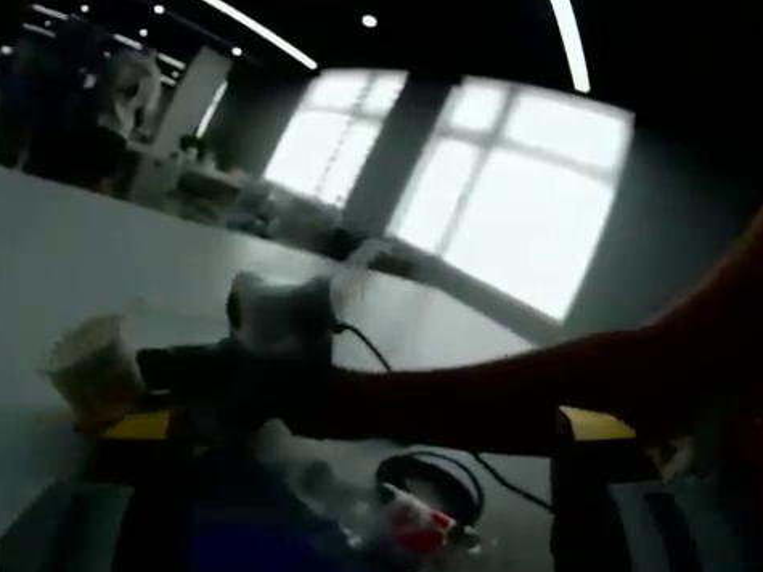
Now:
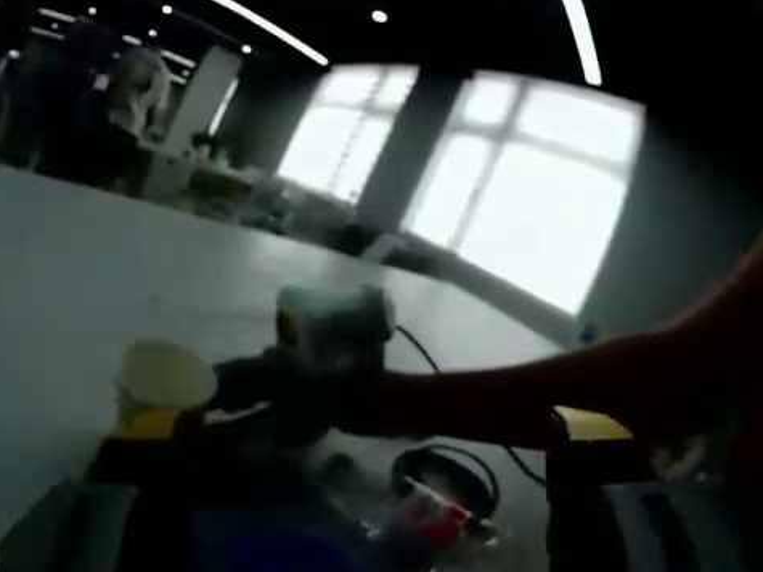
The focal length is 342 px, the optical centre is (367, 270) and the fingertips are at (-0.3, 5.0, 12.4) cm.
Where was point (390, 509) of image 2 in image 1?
[371, 517]
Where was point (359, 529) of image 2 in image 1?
[339, 536]
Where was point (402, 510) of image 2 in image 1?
[383, 517]
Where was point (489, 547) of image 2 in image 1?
[472, 554]
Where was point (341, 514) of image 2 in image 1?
[321, 521]
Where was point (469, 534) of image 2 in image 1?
[453, 541]
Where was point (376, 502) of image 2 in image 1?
[357, 508]
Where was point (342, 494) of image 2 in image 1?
[321, 500]
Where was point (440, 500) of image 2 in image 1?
[423, 508]
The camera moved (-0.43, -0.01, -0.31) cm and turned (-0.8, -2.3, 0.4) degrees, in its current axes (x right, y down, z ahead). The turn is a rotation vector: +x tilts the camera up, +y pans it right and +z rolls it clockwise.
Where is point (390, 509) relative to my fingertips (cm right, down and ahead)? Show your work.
Same point in image 1: (371, 517)
Lens distortion: too large to triangulate
Depth: about 23.2 cm
Right of the camera: about 1.9 cm
Down from the camera: about 19.9 cm
Offset = (right, down, depth) - fingertips = (1.9, 19.9, 23.2) - (-0.3, 5.0, 12.4) = (2.2, 14.9, 10.8) cm
If I closed now, would that point be between the fingertips? no
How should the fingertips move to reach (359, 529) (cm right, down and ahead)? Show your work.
Same point in image 1: (339, 536)
Lens distortion: too large to triangulate
Depth: about 20.2 cm
Right of the camera: about -0.6 cm
Down from the camera: about 19.5 cm
Offset = (right, down, depth) - fingertips = (-0.6, 19.5, 20.2) - (-0.3, 5.0, 12.4) = (-0.3, 14.5, 7.8) cm
If I closed now, would that point be between the fingertips? no
